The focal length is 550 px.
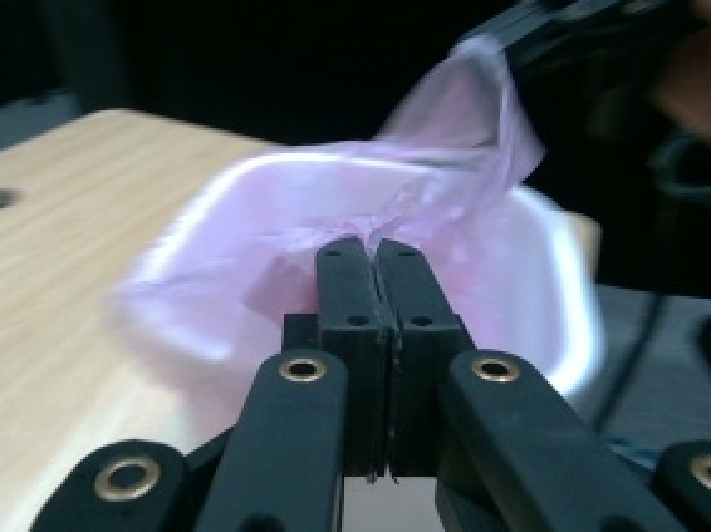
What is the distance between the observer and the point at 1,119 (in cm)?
220.4

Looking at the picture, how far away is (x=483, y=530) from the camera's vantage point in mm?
71

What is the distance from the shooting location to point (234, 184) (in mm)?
210

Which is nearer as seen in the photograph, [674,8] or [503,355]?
[503,355]

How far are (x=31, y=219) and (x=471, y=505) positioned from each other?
492 millimetres

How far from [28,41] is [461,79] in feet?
8.71

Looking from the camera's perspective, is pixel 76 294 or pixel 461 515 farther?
pixel 76 294

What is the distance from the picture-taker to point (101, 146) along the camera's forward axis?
594mm

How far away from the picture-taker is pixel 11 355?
1.068ft

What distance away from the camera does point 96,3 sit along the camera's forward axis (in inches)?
50.88

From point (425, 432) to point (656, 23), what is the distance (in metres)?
0.21

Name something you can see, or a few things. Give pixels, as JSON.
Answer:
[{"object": "bag", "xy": [443, 139]}]

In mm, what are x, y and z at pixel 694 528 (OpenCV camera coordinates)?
(34, 26, 56)

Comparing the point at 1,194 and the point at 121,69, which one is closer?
the point at 1,194

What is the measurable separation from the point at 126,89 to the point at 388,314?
4.936 ft

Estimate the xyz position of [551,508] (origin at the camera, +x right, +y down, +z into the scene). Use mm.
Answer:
(19, 23, 52)

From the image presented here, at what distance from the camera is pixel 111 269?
40.8 centimetres

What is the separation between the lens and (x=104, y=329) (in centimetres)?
35.2
